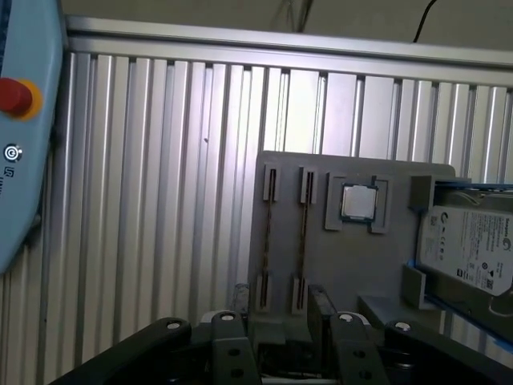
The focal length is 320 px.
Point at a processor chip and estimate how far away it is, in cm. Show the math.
Location: (357, 203)
Endpoints: (341, 201), (375, 204)
Size in pixels = sqrt((375 - 341)^2 + (204 - 201)^2) = 34 px
Actual size ≈ 3.4 cm
Distance = focal length * actual size / size in pixels = 320 * 3.4 / 34 = 32.0 cm
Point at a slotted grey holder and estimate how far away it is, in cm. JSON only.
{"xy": [345, 272], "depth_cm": 32.7}
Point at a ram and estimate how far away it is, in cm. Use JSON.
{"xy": [304, 241], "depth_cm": 32.2}
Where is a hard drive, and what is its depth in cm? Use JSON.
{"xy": [470, 249], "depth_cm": 24.7}
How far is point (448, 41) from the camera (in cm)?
33.0
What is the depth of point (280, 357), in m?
0.28
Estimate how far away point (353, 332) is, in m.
0.10
